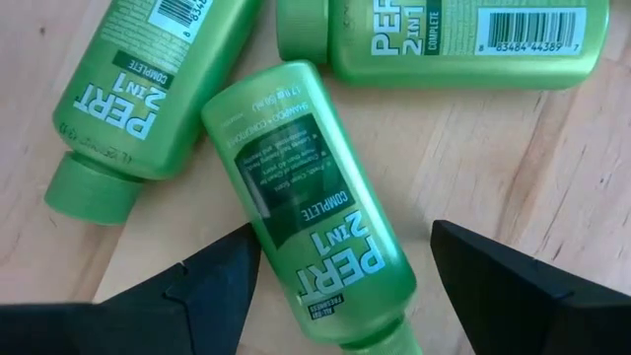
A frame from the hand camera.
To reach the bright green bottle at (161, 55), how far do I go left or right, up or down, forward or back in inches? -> 2.2 inches to the left; 2.2 inches up; 0.1 inches back
